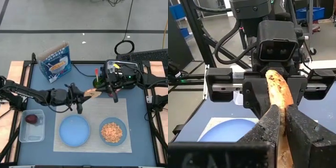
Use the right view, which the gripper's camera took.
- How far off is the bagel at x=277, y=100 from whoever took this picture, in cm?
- 10.6 cm
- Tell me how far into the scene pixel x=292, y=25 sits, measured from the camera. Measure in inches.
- 7.3 in
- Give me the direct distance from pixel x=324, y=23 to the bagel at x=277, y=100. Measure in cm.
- 469.9 cm
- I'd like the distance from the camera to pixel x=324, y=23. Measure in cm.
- 398.8 cm
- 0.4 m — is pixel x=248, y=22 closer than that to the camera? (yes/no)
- yes
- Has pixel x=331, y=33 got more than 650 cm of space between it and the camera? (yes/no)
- no
